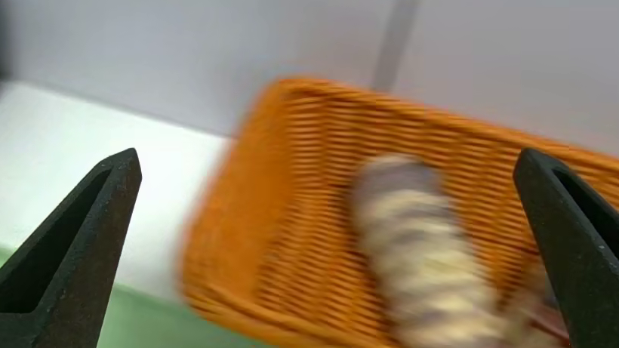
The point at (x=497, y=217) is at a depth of 37.4 centimetres.
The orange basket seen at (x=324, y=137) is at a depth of 37.5 centimetres.
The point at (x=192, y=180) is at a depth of 40.4 centimetres.
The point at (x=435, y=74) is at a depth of 34.8 centimetres.
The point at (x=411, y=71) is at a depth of 35.1 centimetres.
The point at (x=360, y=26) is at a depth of 33.6 centimetres.
